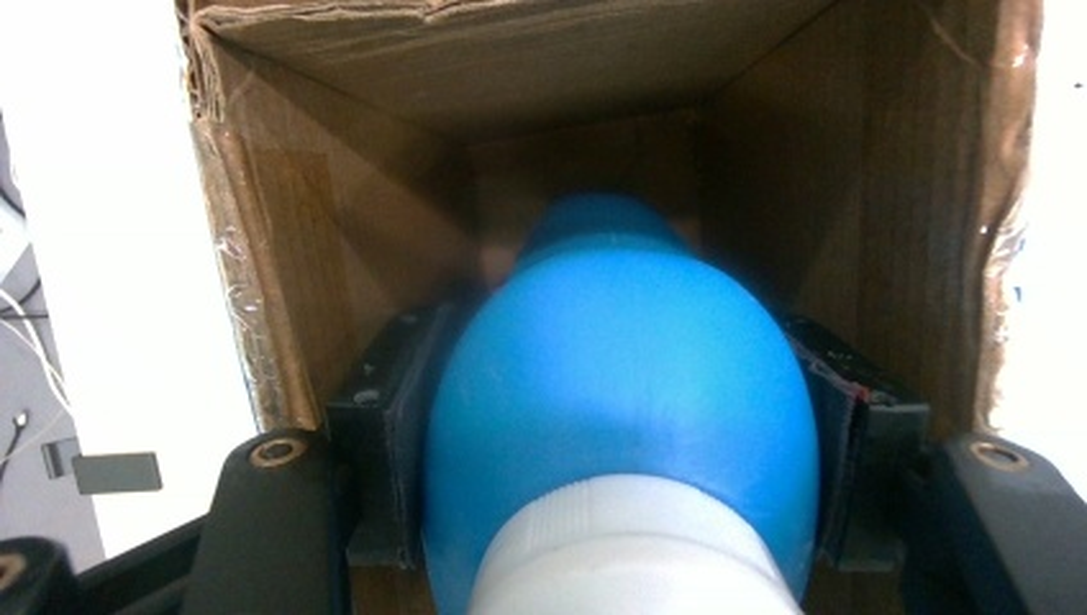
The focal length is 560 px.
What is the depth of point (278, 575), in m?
0.052
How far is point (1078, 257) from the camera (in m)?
0.222
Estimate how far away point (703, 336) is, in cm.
7.0
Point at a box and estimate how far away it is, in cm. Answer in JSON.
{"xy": [813, 121], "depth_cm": 9.6}
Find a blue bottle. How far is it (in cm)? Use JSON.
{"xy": [624, 372], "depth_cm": 6.7}
